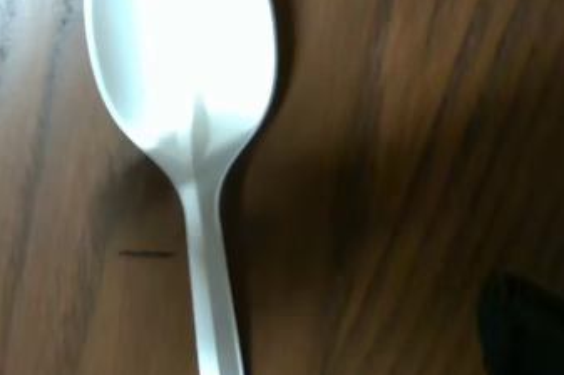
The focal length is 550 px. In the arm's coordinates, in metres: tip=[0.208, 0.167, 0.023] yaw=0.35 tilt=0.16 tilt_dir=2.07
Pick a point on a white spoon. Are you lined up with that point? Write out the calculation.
White spoon: at (181, 32)
Where the gripper would land: (216, 207)
Gap right in the image: about -0.008 m
Gap up in the image: about 0.042 m
Image right, in the arm's axes = (cos(yaw), sin(yaw)) = (cos(0.35), sin(0.35)) = (0.939, 0.343)
Image up, in the arm's axes = (-sin(yaw), cos(yaw)) = (-0.343, 0.939)
Move = gap right * image right + gap up * image up = -0.008 * (0.939, 0.343) + 0.042 * (-0.343, 0.939) = (-0.022, 0.037) m
New position = tip + move = (0.208, 0.167) + (-0.022, 0.037) = (0.186, 0.204) m
Length of the move = sqrt((-0.022)^2 + 0.037^2) = 0.043 m
Lined up (within 0.02 m)? 0.043 >= 0.02, so no
